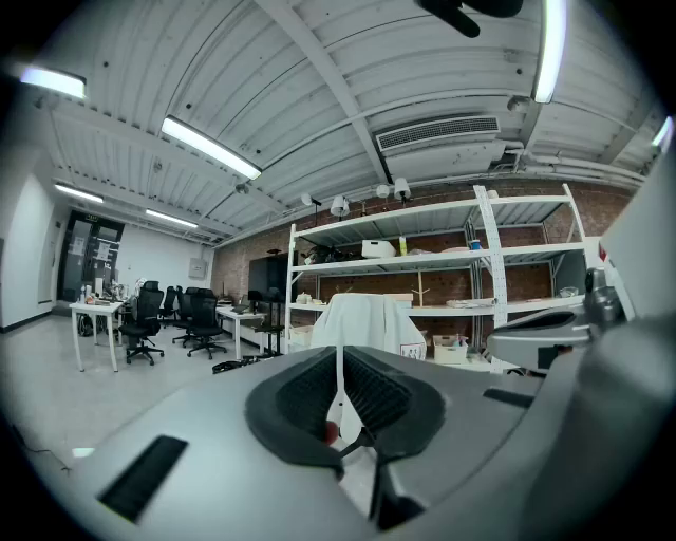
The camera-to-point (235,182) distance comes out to 2.03 metres.
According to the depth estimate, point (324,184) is 2.37 metres from the camera.
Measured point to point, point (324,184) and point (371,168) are 0.78 metres apart.
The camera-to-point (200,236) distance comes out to 3.89 metres.
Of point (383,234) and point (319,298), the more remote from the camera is point (319,298).
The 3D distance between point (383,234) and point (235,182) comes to 2.33 metres.
